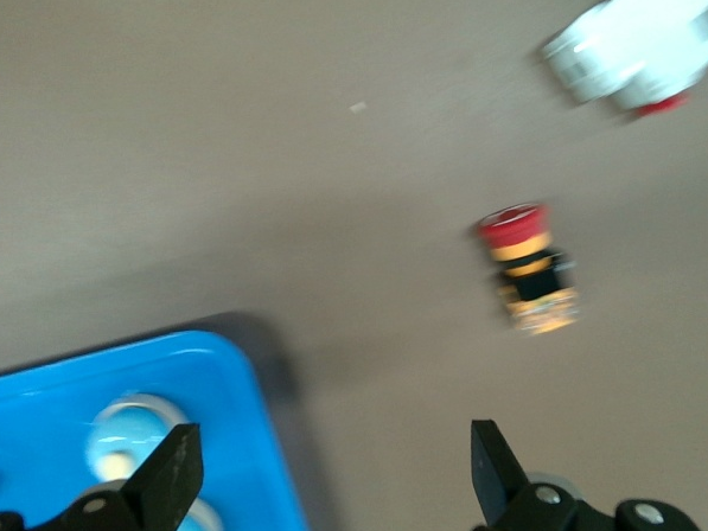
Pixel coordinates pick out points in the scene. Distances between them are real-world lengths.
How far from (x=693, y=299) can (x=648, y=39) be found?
0.173 meters

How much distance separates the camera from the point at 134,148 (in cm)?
30.3

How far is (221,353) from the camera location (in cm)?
29.6

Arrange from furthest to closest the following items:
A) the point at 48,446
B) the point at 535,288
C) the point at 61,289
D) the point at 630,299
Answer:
the point at 48,446 → the point at 61,289 → the point at 630,299 → the point at 535,288

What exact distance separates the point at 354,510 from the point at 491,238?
0.234 meters

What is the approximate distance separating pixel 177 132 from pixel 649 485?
0.419m

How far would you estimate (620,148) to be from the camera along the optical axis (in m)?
0.284

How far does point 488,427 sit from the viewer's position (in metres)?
0.138

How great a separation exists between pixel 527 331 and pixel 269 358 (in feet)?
0.595

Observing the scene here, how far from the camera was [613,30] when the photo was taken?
23.9 cm

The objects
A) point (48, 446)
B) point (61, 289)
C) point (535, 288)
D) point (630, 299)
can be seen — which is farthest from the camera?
point (48, 446)

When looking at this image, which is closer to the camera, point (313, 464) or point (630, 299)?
point (630, 299)

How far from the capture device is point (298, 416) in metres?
0.338

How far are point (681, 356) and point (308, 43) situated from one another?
0.326 metres

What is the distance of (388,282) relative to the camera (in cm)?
31.2

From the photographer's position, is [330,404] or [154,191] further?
[330,404]

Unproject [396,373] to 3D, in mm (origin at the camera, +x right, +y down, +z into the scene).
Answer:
(30, 77, 326)

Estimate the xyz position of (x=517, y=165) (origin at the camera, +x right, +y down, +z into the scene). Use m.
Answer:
(0.105, -0.064, 0.290)

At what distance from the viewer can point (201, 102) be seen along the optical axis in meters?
0.294

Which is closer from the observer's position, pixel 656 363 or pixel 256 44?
pixel 256 44

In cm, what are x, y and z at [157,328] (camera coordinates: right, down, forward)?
(-14.0, 4.5, 33.0)

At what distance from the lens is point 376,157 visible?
294 mm

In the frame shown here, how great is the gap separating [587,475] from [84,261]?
395 millimetres
